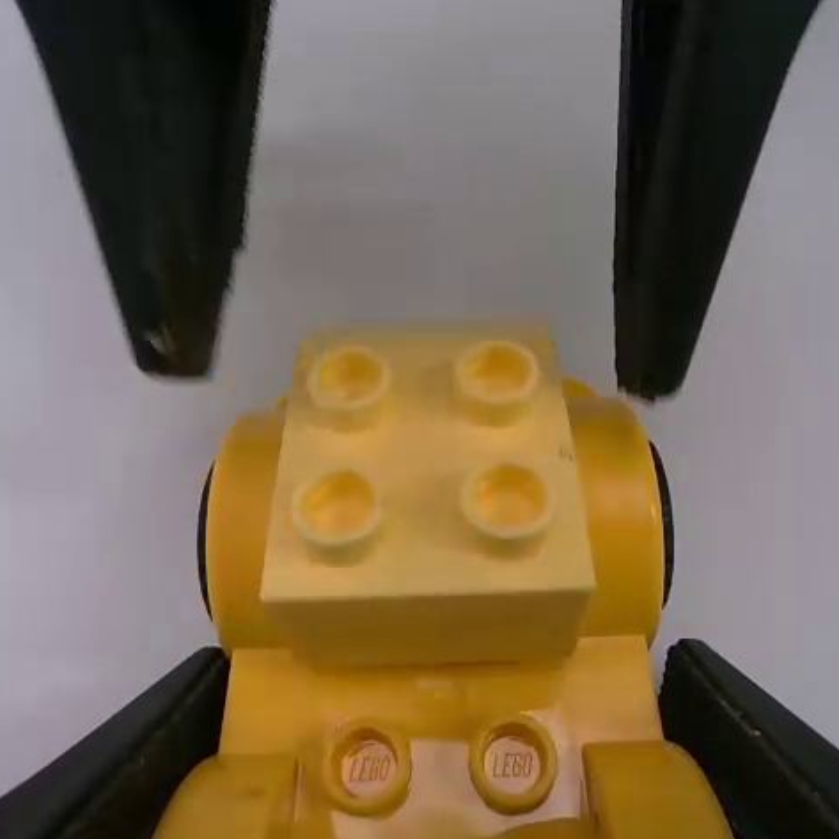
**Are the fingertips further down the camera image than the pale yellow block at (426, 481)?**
yes

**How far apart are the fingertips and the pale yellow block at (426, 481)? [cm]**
3.5 cm

